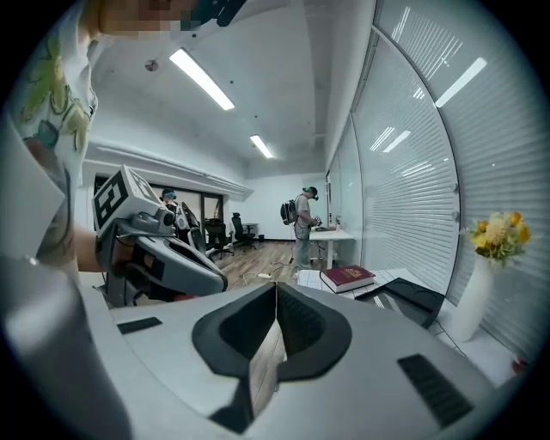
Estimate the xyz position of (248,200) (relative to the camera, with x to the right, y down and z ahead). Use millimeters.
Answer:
(-1061, -703, 4755)

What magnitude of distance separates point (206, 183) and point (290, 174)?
2778 mm

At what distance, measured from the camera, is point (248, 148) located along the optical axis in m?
3.896

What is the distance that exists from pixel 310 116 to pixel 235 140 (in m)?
2.149

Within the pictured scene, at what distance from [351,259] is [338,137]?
2.093 metres

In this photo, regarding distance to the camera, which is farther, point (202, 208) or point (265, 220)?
point (265, 220)

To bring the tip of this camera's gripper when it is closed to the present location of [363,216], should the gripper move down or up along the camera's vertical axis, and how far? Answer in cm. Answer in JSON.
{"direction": "up", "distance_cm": 8.0}

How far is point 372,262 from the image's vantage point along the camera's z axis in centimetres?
103.6

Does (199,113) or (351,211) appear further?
(199,113)

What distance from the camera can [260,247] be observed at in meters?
4.138

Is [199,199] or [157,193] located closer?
[157,193]

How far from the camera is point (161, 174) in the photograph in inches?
72.38

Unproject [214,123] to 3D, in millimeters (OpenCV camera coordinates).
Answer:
(-1478, -2266, 2470)

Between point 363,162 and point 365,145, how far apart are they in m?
0.187

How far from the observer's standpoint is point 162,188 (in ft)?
7.426

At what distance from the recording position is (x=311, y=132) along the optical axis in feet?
10.684

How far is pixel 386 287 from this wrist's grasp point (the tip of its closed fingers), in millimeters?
484

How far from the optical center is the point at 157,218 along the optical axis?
0.135 meters

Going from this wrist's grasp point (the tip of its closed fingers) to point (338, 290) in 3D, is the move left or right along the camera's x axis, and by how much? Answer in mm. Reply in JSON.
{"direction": "right", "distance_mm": 257}

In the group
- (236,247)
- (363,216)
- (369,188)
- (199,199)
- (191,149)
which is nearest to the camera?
(369,188)

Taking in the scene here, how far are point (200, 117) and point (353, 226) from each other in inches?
142.75

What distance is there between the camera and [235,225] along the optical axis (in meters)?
3.947

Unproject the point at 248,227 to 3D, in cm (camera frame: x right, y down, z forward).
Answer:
(-98.3, 27.3, 442.1)

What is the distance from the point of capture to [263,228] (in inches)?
183.04

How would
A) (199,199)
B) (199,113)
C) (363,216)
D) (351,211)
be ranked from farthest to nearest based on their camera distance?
(199,199), (199,113), (351,211), (363,216)

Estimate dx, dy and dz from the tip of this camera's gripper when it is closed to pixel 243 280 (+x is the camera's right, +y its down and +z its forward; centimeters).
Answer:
(-56.2, 98.5, 194.0)

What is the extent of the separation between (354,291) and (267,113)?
3394 millimetres
